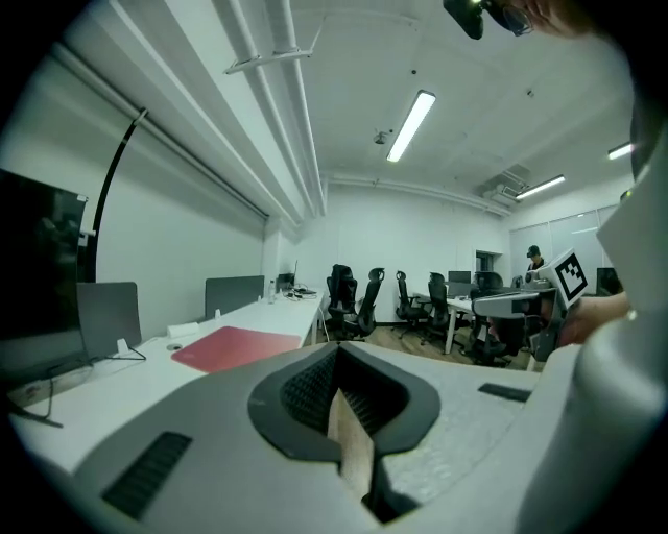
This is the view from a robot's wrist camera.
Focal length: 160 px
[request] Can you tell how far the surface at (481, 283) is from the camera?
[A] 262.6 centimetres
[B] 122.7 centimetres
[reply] B
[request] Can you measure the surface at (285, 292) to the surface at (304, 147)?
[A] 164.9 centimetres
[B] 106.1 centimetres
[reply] A
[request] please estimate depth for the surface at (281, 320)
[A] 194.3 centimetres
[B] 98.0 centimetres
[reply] B
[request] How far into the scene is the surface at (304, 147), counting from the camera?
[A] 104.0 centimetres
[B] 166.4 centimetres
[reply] A
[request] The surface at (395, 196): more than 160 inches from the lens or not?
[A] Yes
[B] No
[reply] B
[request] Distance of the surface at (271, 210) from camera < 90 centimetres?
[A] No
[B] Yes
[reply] A
